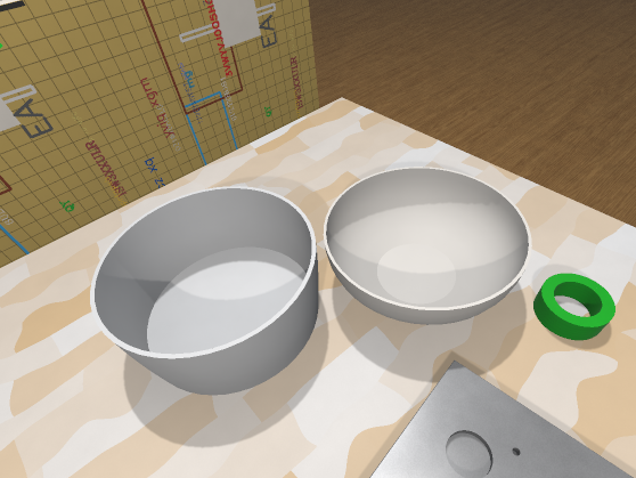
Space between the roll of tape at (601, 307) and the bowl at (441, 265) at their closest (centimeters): 2.7
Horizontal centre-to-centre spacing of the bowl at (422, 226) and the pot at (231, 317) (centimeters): 16.2
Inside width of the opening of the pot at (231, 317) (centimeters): 15.3
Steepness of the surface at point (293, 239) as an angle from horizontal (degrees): 85
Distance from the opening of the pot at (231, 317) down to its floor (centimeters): 6.7
